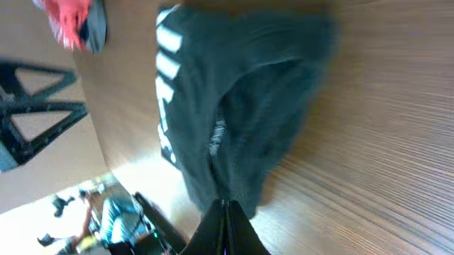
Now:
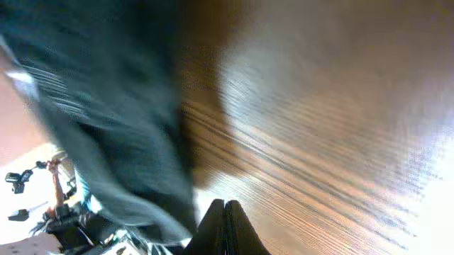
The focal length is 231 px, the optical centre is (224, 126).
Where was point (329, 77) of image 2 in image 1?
[330, 136]
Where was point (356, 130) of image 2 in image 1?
[342, 158]
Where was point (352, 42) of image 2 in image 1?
[337, 124]
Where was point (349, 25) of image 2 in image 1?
[336, 119]
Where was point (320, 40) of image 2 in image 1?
[326, 122]
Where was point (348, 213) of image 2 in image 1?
[344, 204]
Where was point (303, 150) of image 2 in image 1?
[321, 169]
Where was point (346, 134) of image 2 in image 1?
[339, 160]
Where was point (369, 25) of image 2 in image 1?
[342, 120]
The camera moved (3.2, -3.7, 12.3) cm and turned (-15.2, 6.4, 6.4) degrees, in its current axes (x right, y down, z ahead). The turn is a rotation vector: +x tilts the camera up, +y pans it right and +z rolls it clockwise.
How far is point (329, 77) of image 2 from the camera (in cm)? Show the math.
Same point in image 1: (330, 136)
Lens distortion: small
Corrected for the turn = (330, 136) rotated by (15.2, -6.4, -6.4) degrees = (300, 64)
Shift in x = 300 − 329 = -29 px
Pixels from centre = 300 − 224 = 76 px
Depth = (focal length × move right − pixels from centre × move ahead) / shift = (231 × 3.2 − 76 × 12.3) / (-29) = (739.2 − 934.8) / (-29) = -195.6 / (-29) = 6.7 cm
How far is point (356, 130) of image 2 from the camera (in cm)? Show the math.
Same point in image 1: (342, 158)
Lens distortion: small
Corrected for the turn = (342, 158) rotated by (15.2, -6.4, -6.4) degrees = (311, 85)
Shift in x = 311 − 356 = -45 px
Pixels from centre = 311 − 224 = 87 px
Depth = (focal length × move right − pixels from centre × move ahead) / shift = (231 × 3.2 − 87 × 12.3) / (-45) = (739.2 − 1070.1) / (-45) = -330.9 / (-45) = 7.4 cm
